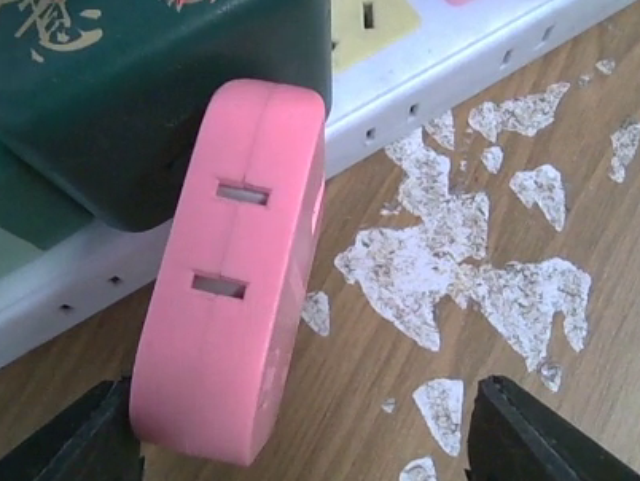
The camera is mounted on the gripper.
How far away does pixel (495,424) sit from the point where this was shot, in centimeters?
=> Approx. 8.3cm.
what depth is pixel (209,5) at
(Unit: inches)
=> Approx. 3.3in.
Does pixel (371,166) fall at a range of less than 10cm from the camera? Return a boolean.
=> False
